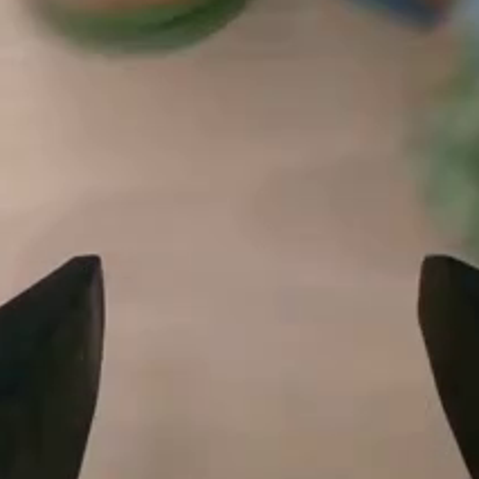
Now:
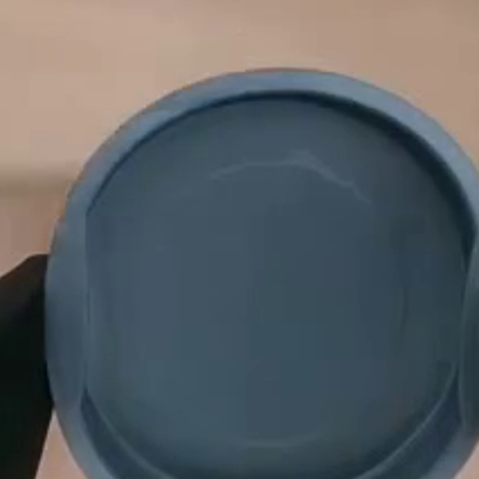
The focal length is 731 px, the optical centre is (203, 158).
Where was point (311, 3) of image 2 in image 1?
[249, 354]
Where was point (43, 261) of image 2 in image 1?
on the gripper
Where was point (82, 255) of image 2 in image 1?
moved
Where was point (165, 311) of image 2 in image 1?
out of view
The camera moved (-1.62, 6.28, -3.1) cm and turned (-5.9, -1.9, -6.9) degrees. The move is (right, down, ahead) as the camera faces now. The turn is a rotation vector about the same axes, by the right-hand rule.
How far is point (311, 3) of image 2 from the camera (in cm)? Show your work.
In image 1: (249, 354)
Lens distortion: small
Corrected for the turn = (249, 354) rotated by (5.9, 1.9, 6.9) degrees = (253, 281)
Shift in y = 281 - 3 = 278 px
Pixels from centre = 281 - 158 = 123 px
Depth = (focal length * move down - pixels from centre * move ahead) / shift = (731 * 6.28 - 123 * (-3.1)) / 278 = (4590.68 - (-381.3)) / 278 = 4971.98 / 278 = 17.9 cm
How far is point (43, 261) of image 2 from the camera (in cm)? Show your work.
In image 1: it moves with the camera, so can't triangulate
Depth ~ 10.2 cm
